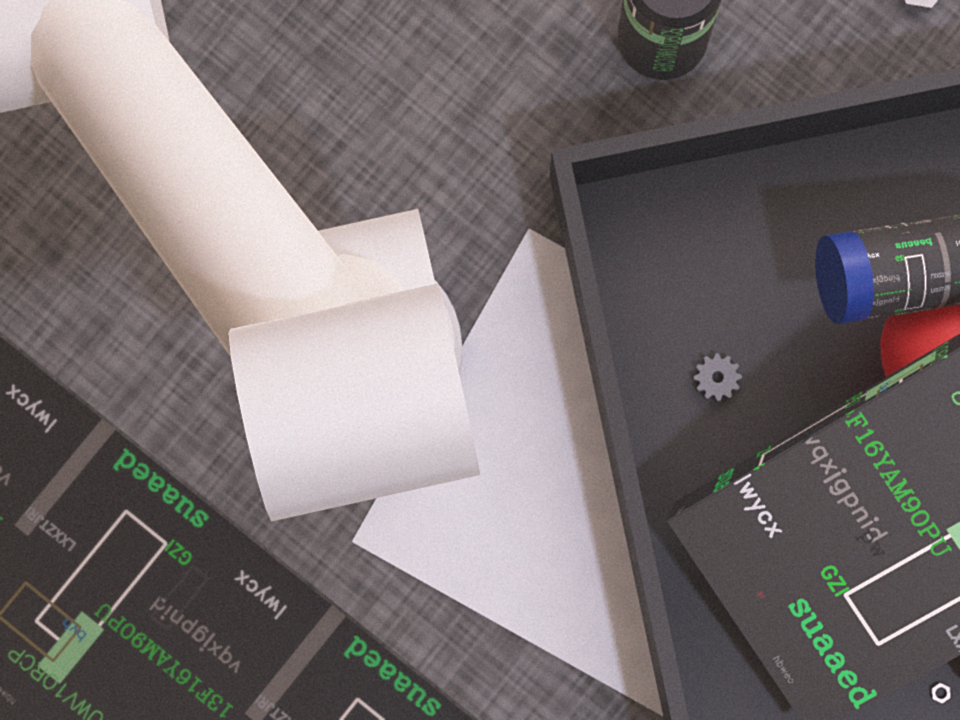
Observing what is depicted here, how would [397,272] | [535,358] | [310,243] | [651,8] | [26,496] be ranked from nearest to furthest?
[310,243] → [397,272] → [651,8] → [535,358] → [26,496]

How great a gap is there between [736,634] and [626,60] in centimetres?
33.8

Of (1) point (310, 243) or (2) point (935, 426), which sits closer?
(1) point (310, 243)

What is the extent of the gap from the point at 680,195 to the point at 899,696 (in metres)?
0.31

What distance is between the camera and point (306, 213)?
1.60 metres

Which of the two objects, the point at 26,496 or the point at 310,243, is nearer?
the point at 310,243

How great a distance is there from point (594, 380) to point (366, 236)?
9.09 inches

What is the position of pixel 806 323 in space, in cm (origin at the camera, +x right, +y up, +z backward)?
(18.8, 2.1, -158.9)

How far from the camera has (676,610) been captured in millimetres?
1569

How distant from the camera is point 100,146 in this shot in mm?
1339

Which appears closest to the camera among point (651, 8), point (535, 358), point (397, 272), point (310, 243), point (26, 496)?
point (310, 243)

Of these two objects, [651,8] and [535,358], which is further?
[535,358]

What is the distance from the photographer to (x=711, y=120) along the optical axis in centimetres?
153.1

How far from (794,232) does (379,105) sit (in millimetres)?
252

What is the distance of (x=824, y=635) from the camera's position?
59.11 inches

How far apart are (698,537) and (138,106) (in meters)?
0.40

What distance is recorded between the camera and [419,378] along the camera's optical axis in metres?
1.16

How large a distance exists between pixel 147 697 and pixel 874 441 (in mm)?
1042

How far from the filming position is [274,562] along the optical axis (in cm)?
236.6

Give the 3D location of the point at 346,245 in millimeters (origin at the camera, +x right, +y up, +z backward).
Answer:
(-67, 57, -1383)

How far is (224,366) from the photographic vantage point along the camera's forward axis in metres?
1.59

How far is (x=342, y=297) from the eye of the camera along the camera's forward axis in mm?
1205

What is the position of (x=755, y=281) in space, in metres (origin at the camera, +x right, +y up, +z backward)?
(0.159, 0.045, -1.592)
